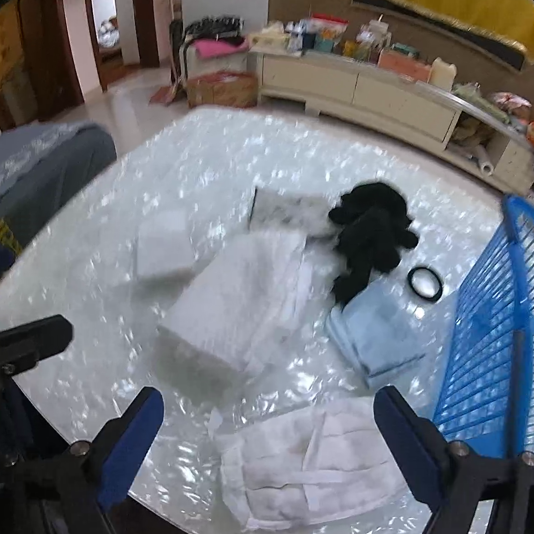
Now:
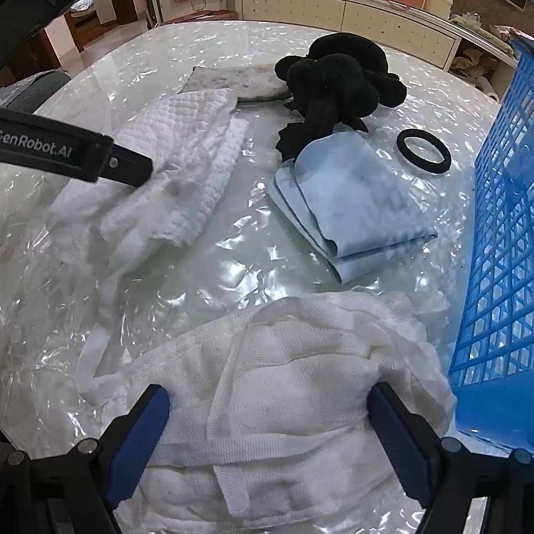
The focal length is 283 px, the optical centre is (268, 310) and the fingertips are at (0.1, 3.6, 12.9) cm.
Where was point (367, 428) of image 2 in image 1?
[383, 468]
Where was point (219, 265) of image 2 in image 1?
[297, 376]
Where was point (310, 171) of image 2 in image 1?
[352, 312]
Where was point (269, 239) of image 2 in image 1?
[326, 359]
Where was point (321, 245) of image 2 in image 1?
[358, 367]
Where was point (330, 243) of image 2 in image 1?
[364, 367]
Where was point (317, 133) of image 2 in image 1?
[360, 286]
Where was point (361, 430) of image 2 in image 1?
[380, 470]
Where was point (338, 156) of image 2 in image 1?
[370, 302]
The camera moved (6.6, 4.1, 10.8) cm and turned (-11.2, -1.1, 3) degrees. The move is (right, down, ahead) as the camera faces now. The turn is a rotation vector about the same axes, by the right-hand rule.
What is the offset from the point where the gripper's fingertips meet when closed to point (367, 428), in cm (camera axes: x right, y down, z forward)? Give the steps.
Same point in image 1: (383, 468)
Lens distortion: too large to triangulate
Depth ≈ 11.1 cm
Right of the camera ≈ 4.3 cm
Down from the camera ≈ 5.1 cm
From the fingertips = (right, down, depth) - fingertips = (4.3, 5.1, 11.1) - (0.1, 3.6, 12.9) = (4.2, 1.5, -1.8) cm
Would the fingertips close on that exact spot? maybe
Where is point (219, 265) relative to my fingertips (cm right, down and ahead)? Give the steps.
Same point in image 1: (297, 376)
Lens distortion: small
With the camera's turn undone = (297, 376) rotated by (11.2, 1.1, -3) degrees = (304, 318)
Shift in x = 304 - 219 = 85 px
Pixels from centre = 304 - 268 = 36 px
Depth = (focal length × move right - pixels from centre × move ahead) / shift = (283 × 6.6 - 36 × 10.8) / 85 = (1867.8 - 388.8) / 85 = 1479 / 85 = 17.4 cm
Right of the camera = (x - centre x) × depth / focal length = (219 - 268) × 17.4 / 283 = -3.0 cm
Down from the camera = (y - centre y) × depth / focal length = (265 - 310) × 17.4 / 283 = -2.8 cm
From the fingertips = (right, down, depth) - fingertips = (-3.0, -2.8, 17.4) - (0.1, 3.6, 12.9) = (-3.1, -6.4, 4.5) cm
Would the fingertips close on that exact spot? no
